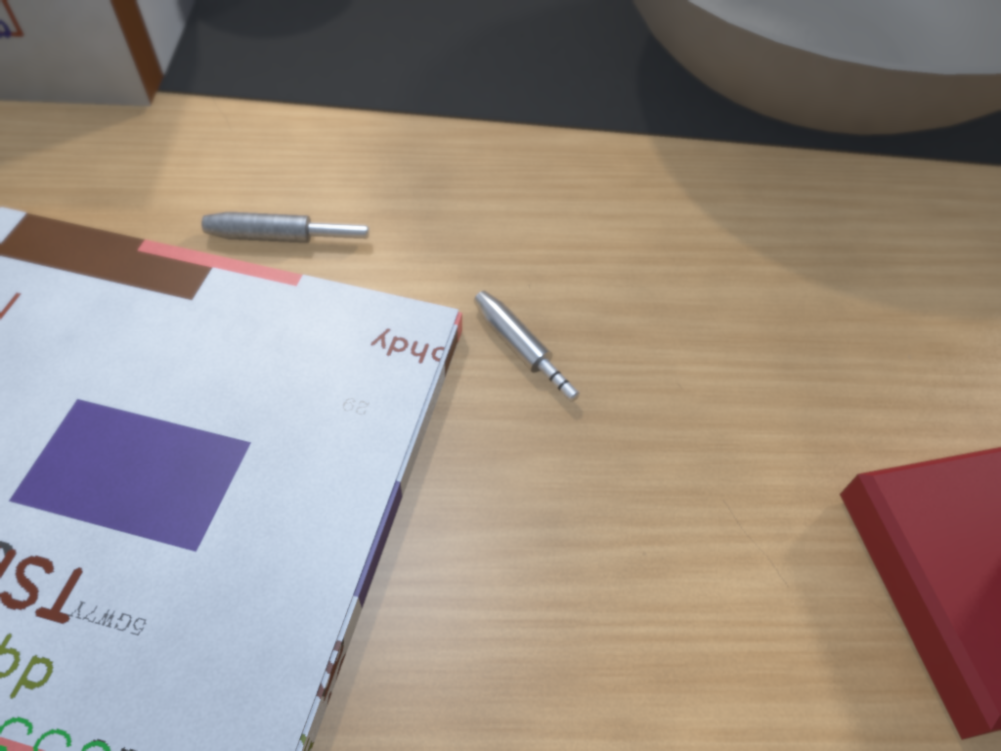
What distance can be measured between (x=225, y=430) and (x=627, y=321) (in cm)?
11.2

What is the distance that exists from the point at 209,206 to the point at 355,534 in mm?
125

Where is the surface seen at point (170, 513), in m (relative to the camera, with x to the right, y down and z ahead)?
(-0.074, 0.031, 0.175)

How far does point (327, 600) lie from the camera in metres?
0.166

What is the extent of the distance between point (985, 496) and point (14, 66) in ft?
1.006

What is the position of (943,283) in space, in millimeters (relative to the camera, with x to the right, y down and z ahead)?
(133, -28, 236)

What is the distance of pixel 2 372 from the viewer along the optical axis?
0.640 feet

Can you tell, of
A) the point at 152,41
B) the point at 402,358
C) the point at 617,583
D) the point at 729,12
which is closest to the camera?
the point at 617,583

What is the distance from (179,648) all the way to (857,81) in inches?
8.59

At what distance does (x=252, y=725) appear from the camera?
0.152m

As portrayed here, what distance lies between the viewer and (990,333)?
0.225 meters

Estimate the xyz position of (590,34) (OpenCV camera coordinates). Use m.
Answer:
(0.035, -0.131, 0.300)

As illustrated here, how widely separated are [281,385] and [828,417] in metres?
0.142

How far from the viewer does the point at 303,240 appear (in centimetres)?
23.1

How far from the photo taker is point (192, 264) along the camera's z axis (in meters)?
0.217

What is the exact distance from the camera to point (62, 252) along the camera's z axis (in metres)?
0.218

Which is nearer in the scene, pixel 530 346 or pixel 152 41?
pixel 530 346

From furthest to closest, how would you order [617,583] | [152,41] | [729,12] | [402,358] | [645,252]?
[729,12] → [152,41] → [645,252] → [402,358] → [617,583]

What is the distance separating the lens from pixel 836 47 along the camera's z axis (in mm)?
294

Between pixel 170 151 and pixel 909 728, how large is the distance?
260 millimetres

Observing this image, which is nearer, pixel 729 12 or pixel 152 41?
pixel 152 41

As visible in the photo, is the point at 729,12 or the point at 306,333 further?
the point at 729,12

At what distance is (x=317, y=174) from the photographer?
9.94 inches
